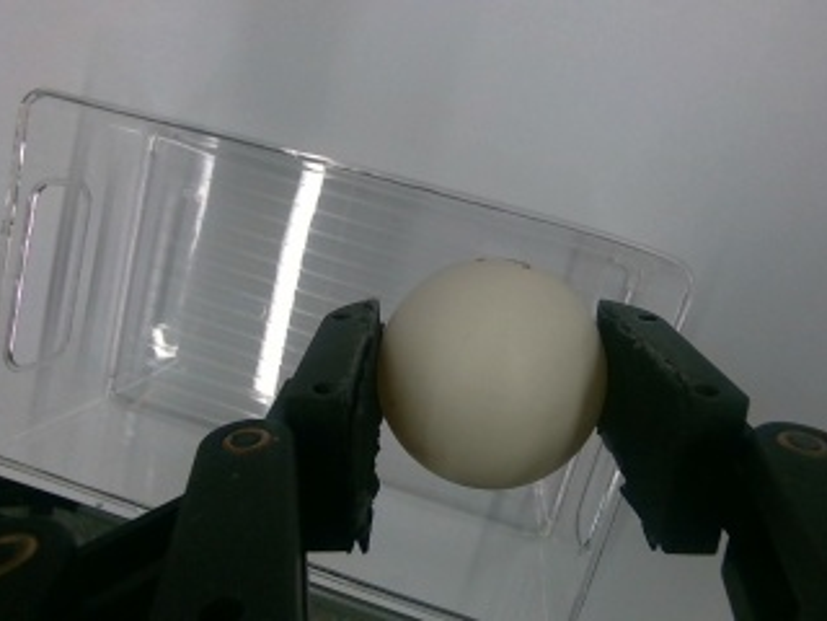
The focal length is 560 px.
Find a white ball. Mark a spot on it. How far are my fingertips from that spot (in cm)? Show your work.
Where the fingertips would meet: at (487, 347), depth ≈ 11.4 cm
White ball: at (489, 358), depth ≈ 7.6 cm
Forward = object depth - fingertip depth = 7.6 - 11.4 = -3.8 cm
Right of the fingertips ≈ -0.3 cm
Down from the fingertips ≈ -0.1 cm
Straight-line distance = √(forward² + right² + down²) = √((-3.8)² + (-0.3)² + (-0.1)²) = 3.8 cm
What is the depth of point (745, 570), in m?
0.059
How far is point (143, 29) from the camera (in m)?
0.280
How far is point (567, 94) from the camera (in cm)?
26.1
